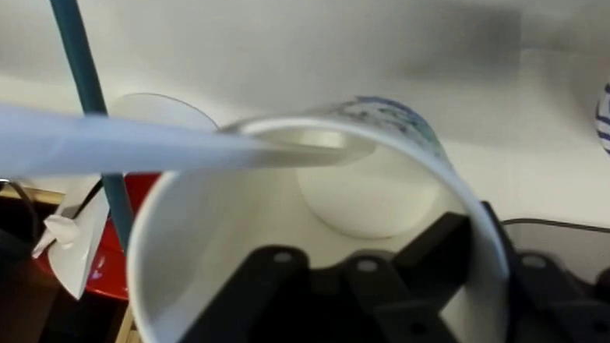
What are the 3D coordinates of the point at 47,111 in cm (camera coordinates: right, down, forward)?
(-17.4, -4.1, 40.5)

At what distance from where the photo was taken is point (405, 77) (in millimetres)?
298

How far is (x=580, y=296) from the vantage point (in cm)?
10.6

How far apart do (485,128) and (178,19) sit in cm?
17.7

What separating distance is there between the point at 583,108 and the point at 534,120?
0.087ft

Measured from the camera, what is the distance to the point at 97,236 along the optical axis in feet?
1.041

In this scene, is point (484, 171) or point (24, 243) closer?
point (484, 171)

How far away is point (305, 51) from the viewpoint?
297 millimetres

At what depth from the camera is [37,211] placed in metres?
0.521

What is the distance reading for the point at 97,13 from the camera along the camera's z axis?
0.309 metres

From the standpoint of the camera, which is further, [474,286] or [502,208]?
[502,208]

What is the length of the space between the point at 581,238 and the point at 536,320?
324mm

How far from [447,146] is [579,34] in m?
0.113

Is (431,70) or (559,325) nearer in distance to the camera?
(559,325)

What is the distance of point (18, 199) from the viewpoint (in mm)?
515

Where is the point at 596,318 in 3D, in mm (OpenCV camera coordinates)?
(51, 26, 95)

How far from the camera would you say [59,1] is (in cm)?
20.6
